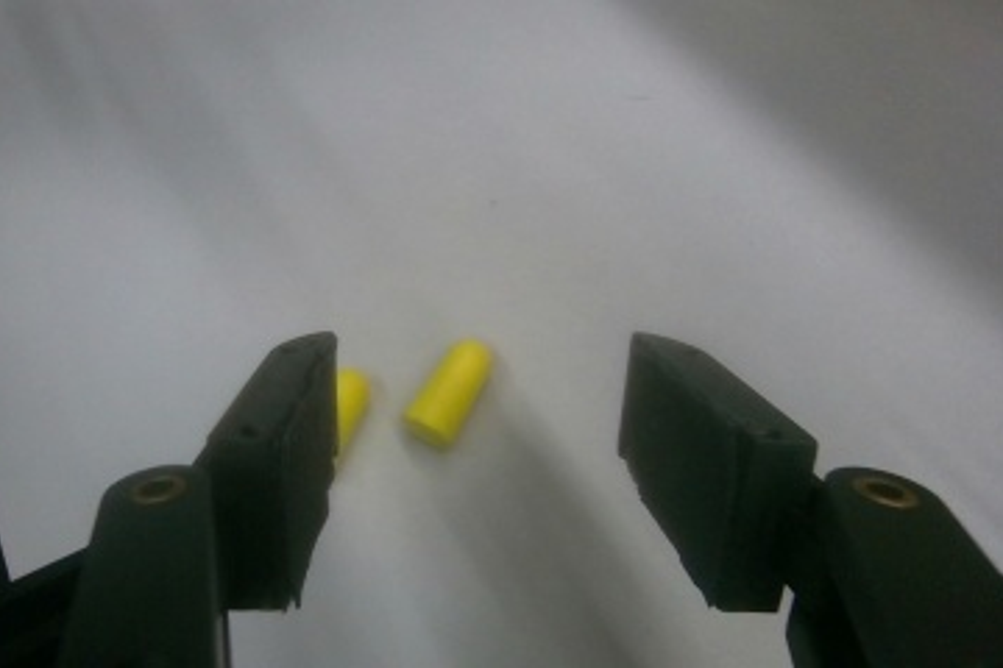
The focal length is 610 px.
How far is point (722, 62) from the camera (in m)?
0.176
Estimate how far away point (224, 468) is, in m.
0.067
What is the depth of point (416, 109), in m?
0.179
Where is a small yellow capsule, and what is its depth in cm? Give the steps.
Pixel: (436, 413)
Edge pixels: (422, 437), (483, 345)
Span in the image = sqrt((483 - 422)^2 + (437 - 345)^2) = 110 px
Actual span: about 2.5 cm
Distance = focal length * actual span / span in the image = 610 * 2.5 / 110 = 13.9 cm
